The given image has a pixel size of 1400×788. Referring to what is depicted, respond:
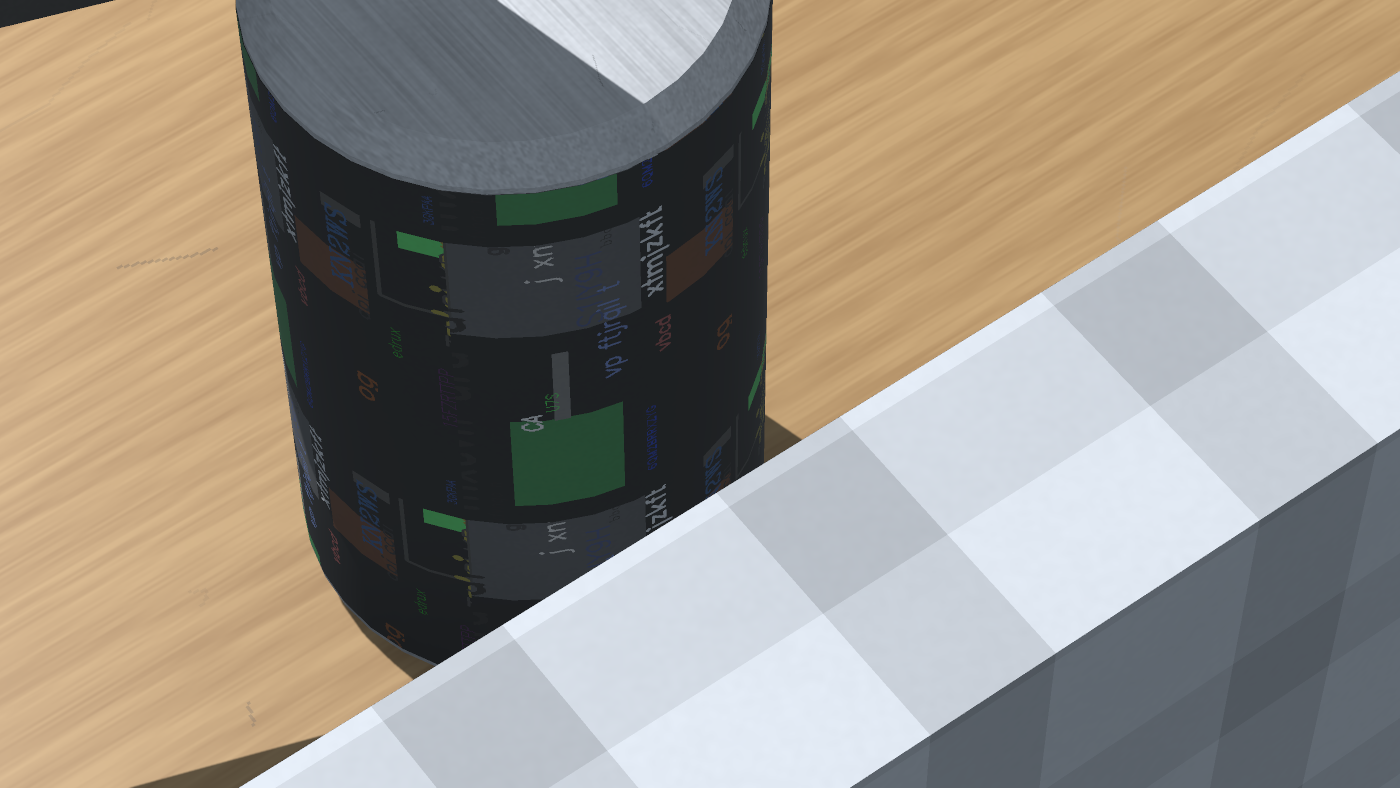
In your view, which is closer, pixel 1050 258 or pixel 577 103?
pixel 577 103

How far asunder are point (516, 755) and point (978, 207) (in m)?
0.437

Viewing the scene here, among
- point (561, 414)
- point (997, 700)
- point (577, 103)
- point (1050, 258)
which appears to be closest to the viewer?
point (997, 700)

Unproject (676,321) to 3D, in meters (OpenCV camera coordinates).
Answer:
(-0.003, -0.009, 0.570)

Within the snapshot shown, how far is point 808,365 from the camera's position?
0.664m

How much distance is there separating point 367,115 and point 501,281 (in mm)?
28

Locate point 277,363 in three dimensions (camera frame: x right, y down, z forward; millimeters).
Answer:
(-62, -4, 664)

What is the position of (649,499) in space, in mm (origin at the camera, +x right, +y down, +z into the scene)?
(-7, 14, 599)

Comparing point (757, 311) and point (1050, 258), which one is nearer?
point (757, 311)

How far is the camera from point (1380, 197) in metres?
0.271

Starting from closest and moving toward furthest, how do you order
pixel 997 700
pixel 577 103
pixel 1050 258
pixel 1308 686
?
pixel 997 700 → pixel 1308 686 → pixel 577 103 → pixel 1050 258

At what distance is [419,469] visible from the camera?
0.588 metres

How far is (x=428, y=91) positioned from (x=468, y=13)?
0.50 inches

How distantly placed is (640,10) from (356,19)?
34 millimetres

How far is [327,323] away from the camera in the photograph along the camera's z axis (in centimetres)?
57.4

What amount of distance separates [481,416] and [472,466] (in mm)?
12

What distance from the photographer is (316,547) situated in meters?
0.636

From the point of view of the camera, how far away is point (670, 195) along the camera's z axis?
1.795ft

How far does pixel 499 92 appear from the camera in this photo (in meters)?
0.538

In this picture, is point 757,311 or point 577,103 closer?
point 577,103

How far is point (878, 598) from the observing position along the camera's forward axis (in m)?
0.255

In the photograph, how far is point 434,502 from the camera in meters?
0.594

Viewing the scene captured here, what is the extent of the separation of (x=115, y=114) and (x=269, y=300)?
4.3 centimetres
